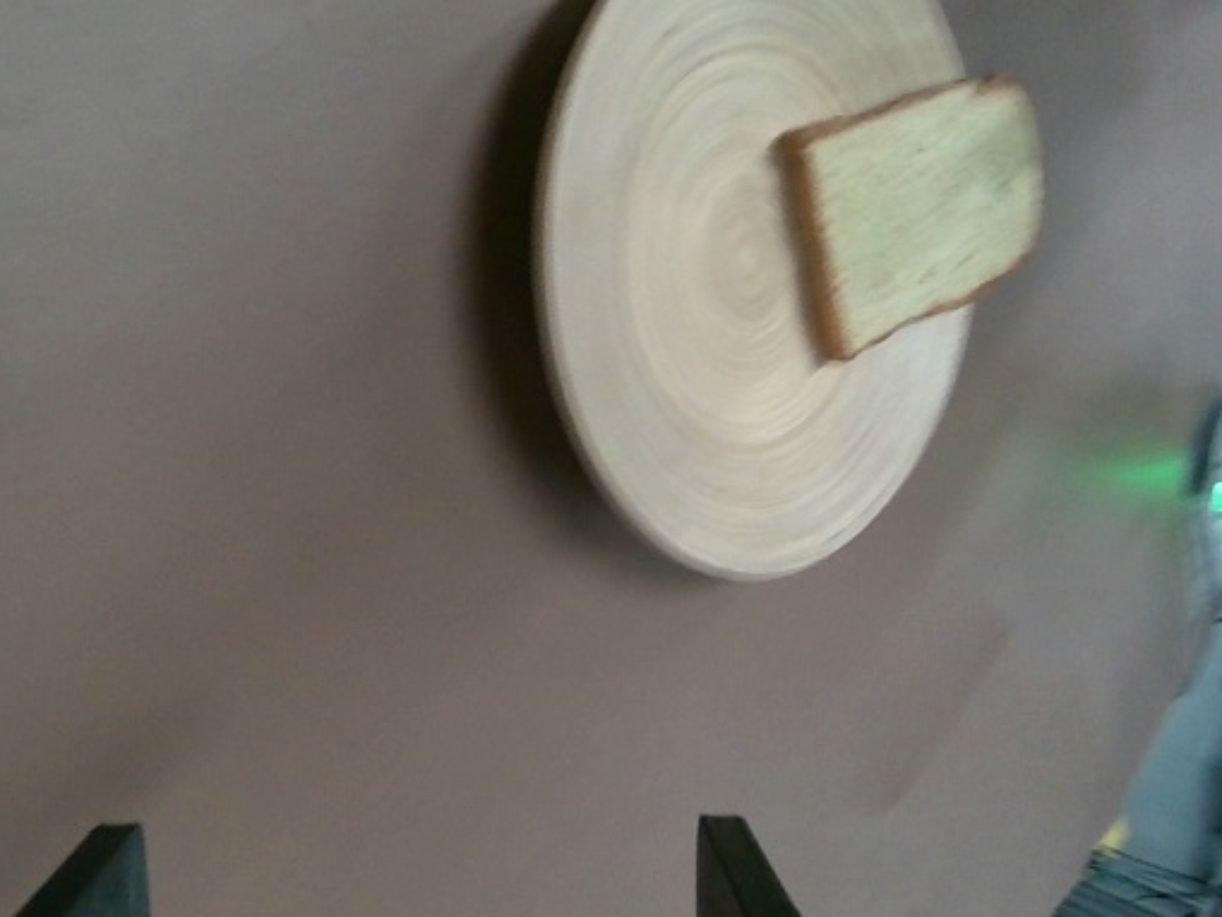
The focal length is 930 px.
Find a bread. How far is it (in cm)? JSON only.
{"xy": [913, 193], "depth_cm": 47.5}
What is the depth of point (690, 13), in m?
0.382
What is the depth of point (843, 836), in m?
0.593
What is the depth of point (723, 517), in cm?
43.2
